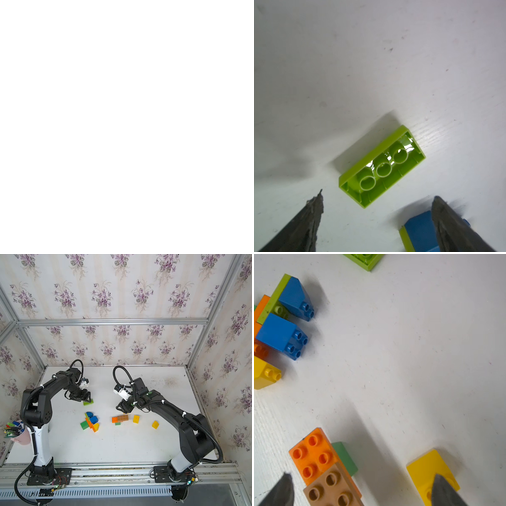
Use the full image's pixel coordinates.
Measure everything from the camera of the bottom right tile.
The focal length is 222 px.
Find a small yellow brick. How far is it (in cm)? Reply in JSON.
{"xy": [426, 468], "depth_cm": 19.6}
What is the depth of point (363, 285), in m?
0.279
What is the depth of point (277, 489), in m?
0.083
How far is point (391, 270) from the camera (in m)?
0.279
